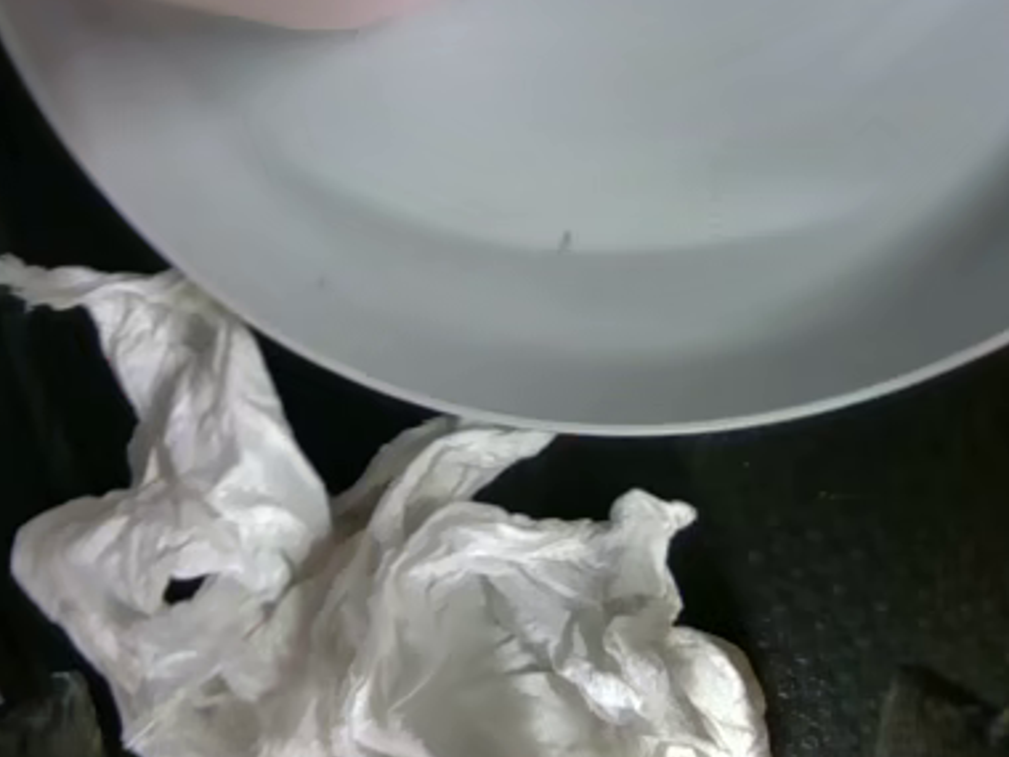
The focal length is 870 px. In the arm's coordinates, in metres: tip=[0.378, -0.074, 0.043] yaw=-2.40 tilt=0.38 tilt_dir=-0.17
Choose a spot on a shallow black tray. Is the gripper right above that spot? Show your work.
Shallow black tray: at (928, 529)
Going straight down, the gripper lands at: (535, 624)
Gap right in the picture ≈ 0.055 m
Gap up in the picture ≈ 0.011 m
Picture right, in the arm's axes = (cos(yaw), sin(yaw)) = (cos(-2.40), sin(-2.40)) = (-0.737, -0.675)
Picture up, in the arm's axes = (-sin(yaw), cos(yaw)) = (0.675, -0.737)
Move = gap right × picture right + gap up × picture up = 0.055 × (-0.737, -0.675) + 0.011 × (0.675, -0.737) = (-0.033, -0.045) m
Target = tip + move = (0.378, -0.074) + (-0.033, -0.045) = (0.345, -0.119) m
Distance to move = √((-0.033)² + (-0.045)²) = 0.056 m
Lined up (within 0.02 m)? 0.056 ≥ 0.02, so no
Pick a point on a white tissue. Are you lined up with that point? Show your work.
White tissue: at (426, 646)
Going straight down, the gripper lands at: (535, 624)
Gap right in the picture ≈ -0.015 m
Gap up in the picture ≈ -0.003 m
Picture right, in the arm's axes = (cos(yaw), sin(yaw)) = (cos(-2.40), sin(-2.40)) = (-0.737, -0.675)
Picture up, in the arm's axes = (-sin(yaw), cos(yaw)) = (0.675, -0.737)
Move = gap right × picture right + gap up × picture up = -0.015 × (-0.737, -0.675) + (-0.003) × (0.675, -0.737) = (0.009, 0.012) m
Target = tip + move = (0.378, -0.074) + (0.009, 0.012) = (0.387, -0.062) m
Distance to move = √(0.009² + 0.012²) = 0.015 m
Lined up (within 0.02 m)? 0.015 < 0.02, so yes
